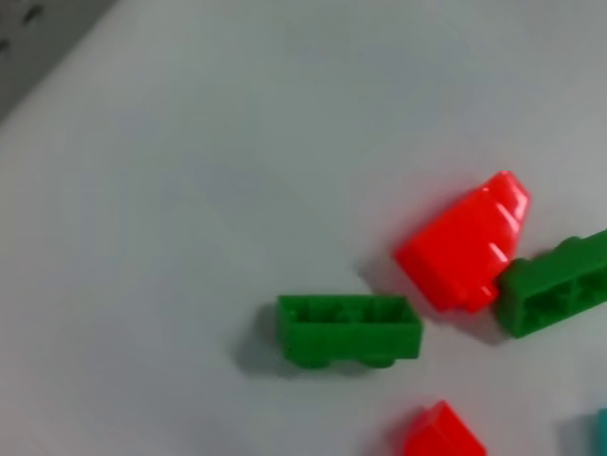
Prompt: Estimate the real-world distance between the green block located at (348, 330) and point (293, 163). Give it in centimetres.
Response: 4.7

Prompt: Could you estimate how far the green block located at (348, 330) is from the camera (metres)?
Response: 0.181

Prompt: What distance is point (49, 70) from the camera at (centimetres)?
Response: 19.2

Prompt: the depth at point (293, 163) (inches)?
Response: 8.0

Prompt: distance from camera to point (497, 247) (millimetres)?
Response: 193

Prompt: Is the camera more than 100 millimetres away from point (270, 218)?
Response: Yes.

